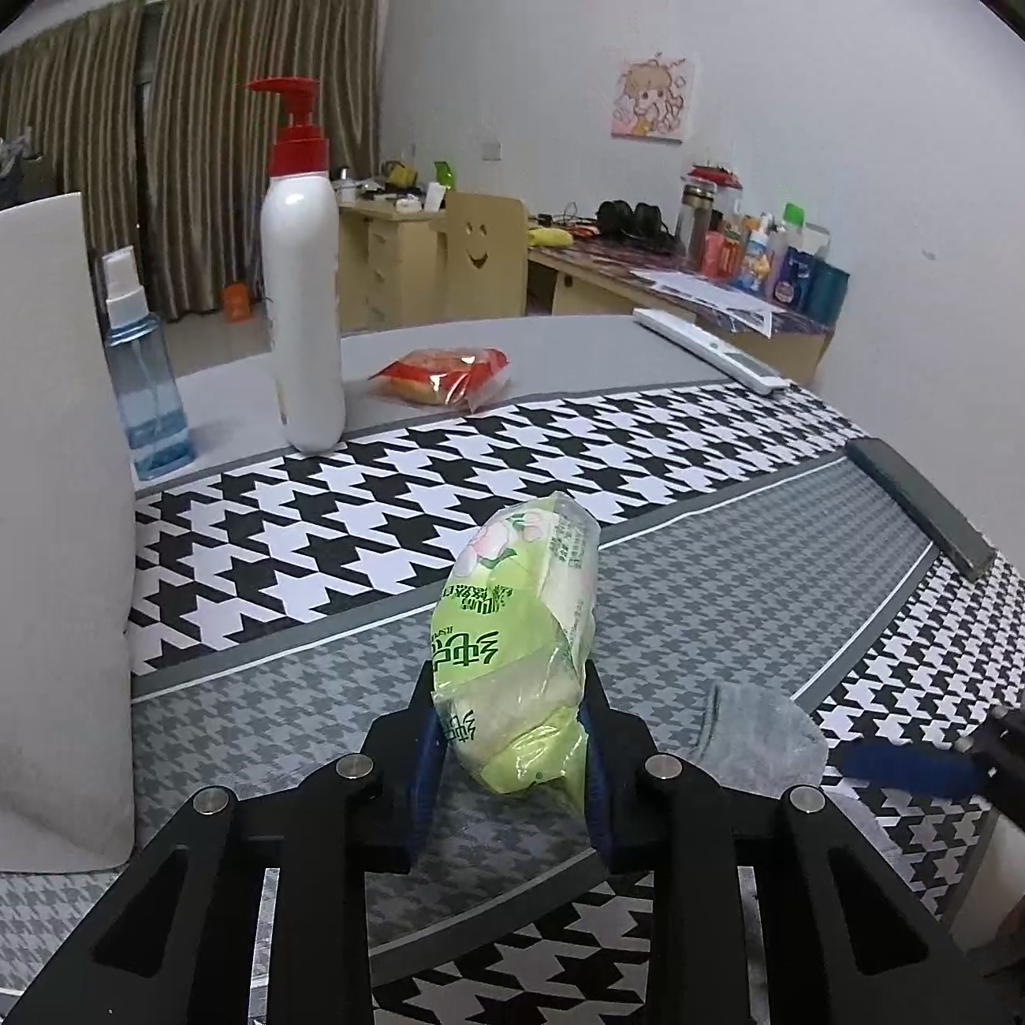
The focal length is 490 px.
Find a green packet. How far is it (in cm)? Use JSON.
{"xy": [513, 624], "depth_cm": 10.6}
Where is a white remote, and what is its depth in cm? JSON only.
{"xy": [706, 347], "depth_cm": 41.4}
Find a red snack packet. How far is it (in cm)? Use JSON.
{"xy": [465, 378], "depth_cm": 27.8}
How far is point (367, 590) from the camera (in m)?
0.183
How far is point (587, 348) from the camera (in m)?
0.399
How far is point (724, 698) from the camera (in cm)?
15.0
